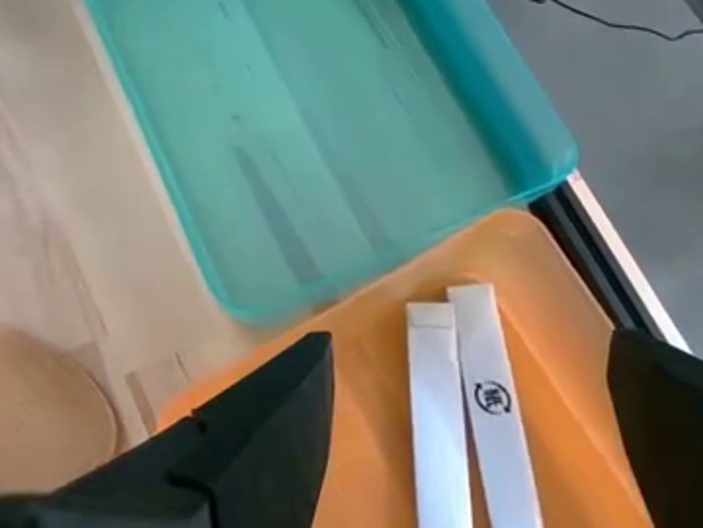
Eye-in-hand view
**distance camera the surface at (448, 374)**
about 0.316 m

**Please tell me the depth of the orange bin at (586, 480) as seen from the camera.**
about 0.316 m

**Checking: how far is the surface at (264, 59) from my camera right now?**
about 0.372 m

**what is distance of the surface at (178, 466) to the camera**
about 0.065 m

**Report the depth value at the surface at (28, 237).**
about 0.322 m

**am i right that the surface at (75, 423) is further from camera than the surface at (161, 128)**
no

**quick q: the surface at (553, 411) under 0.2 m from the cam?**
no

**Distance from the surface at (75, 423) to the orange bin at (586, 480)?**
about 0.246 m

